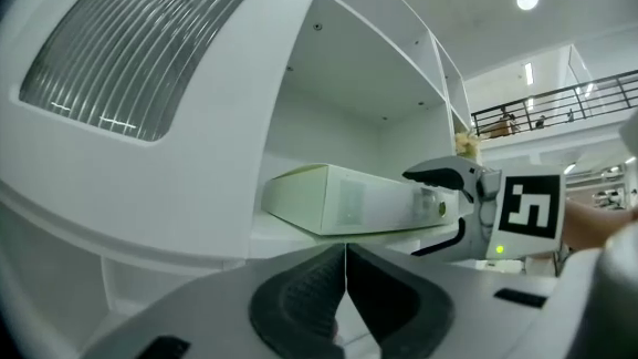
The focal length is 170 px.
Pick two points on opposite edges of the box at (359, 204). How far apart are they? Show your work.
Real size ≈ 5.9 cm
Edges: (359, 172), (359, 234)
Size in pixels = 234 - 172 = 62 px
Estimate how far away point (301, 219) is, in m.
0.15
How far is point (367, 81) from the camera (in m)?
0.36
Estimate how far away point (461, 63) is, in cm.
340.7
